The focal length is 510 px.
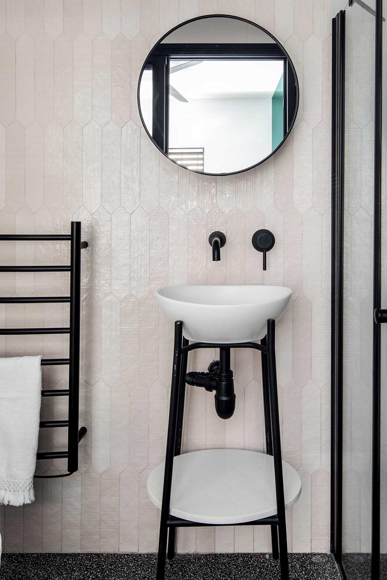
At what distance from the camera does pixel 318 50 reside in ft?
5.41

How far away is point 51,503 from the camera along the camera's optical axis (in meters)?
1.89

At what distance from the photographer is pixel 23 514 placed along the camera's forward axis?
1.90 meters

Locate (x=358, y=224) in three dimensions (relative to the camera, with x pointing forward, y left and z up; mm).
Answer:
(1442, -478, 192)

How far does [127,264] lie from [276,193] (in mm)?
573

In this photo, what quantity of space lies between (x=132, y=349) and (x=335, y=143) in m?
1.00

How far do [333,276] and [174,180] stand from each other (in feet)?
2.10

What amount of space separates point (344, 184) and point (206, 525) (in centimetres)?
108

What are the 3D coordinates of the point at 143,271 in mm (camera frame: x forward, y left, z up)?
(1784, 173, 70)

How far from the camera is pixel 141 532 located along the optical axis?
1885 millimetres

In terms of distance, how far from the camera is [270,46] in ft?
5.33

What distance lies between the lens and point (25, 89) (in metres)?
1.72

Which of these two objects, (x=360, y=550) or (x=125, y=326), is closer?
(x=360, y=550)

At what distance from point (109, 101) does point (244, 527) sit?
1546mm

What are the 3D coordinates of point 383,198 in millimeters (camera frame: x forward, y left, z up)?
(1195, -461, 222)

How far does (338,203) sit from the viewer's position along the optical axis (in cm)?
166

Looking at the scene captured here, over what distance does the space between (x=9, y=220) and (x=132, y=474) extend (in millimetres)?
981

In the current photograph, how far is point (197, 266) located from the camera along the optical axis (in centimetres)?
177

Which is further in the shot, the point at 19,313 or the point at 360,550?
the point at 19,313

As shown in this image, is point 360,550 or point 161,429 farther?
point 161,429

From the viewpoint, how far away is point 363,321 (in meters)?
1.44
